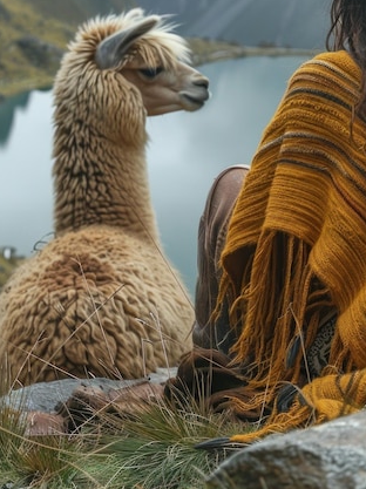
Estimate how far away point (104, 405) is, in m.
3.270
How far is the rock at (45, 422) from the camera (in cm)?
315.9
